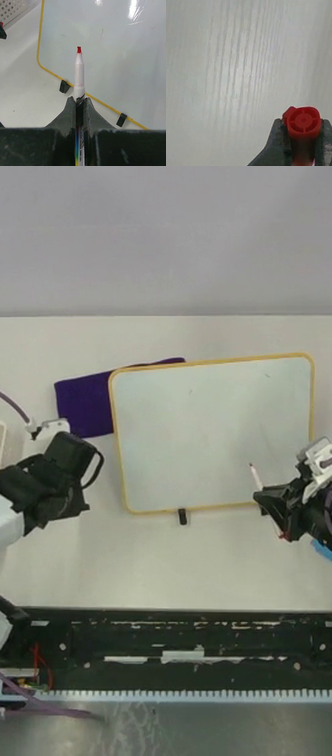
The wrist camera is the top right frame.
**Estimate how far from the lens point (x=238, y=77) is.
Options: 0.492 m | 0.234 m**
0.234 m

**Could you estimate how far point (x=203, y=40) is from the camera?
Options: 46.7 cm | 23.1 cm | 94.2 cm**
23.1 cm

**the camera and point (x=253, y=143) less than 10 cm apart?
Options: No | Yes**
No

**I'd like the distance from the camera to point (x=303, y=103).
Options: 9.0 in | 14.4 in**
9.0 in

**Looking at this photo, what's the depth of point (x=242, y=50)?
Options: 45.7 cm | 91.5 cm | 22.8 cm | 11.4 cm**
22.8 cm

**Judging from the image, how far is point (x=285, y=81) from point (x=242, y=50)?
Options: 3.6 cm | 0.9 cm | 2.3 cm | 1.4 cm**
3.6 cm

